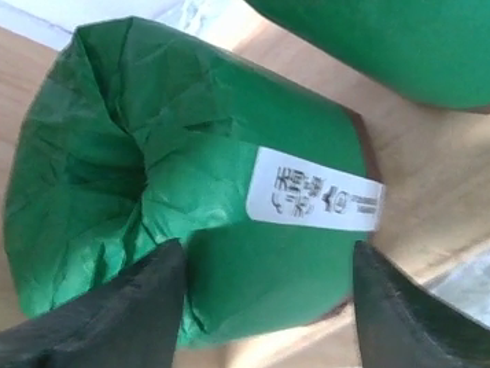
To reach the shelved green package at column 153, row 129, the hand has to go left.
